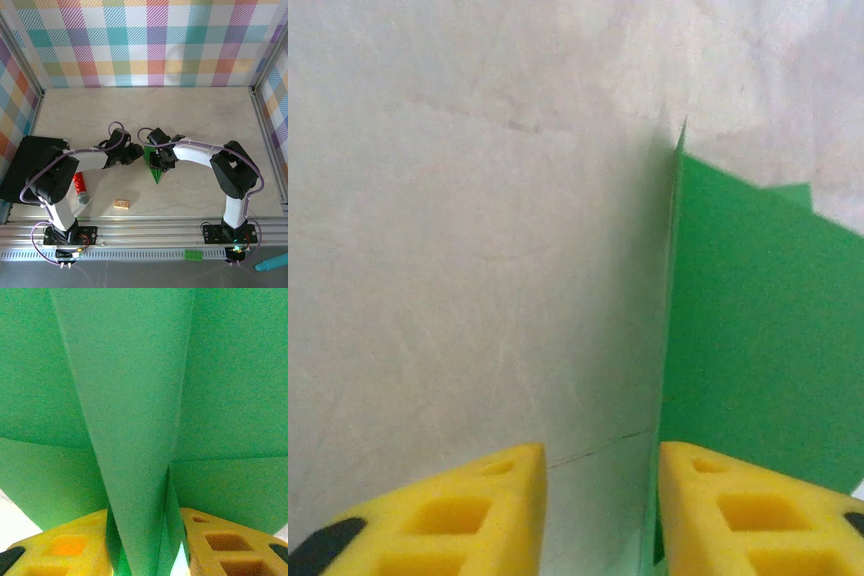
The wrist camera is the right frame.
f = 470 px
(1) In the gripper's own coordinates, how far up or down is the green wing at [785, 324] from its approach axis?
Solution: 1.6 centimeters up
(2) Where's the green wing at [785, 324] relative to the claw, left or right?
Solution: right
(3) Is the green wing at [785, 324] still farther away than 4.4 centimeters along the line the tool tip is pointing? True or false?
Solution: false
